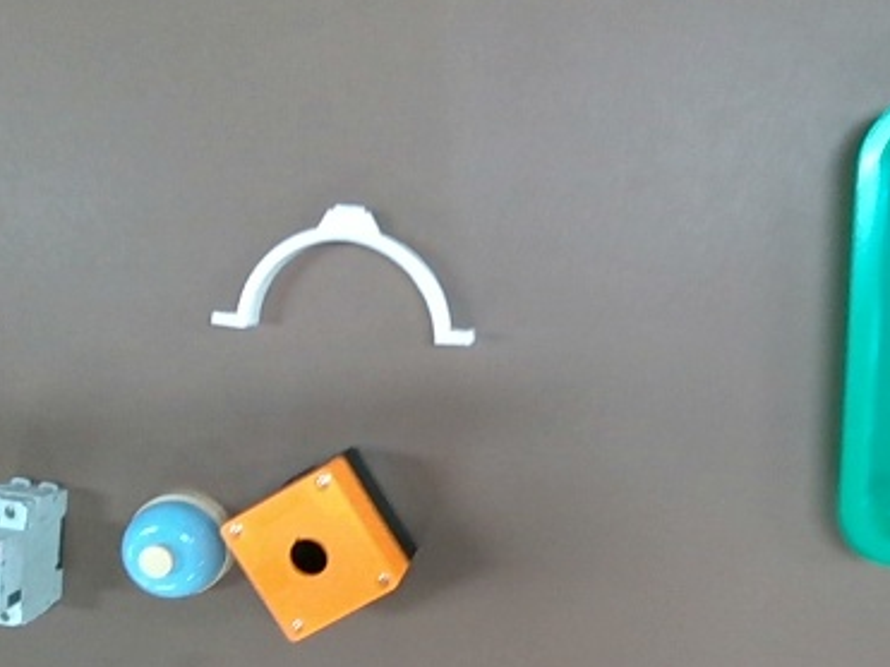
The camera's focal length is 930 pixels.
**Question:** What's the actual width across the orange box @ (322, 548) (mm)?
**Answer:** 85 mm

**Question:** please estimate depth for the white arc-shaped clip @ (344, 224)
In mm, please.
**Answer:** 527 mm

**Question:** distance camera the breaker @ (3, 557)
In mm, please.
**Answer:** 518 mm

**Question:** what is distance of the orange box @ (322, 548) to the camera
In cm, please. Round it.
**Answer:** 52 cm

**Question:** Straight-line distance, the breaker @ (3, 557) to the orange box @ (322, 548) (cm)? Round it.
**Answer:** 18 cm

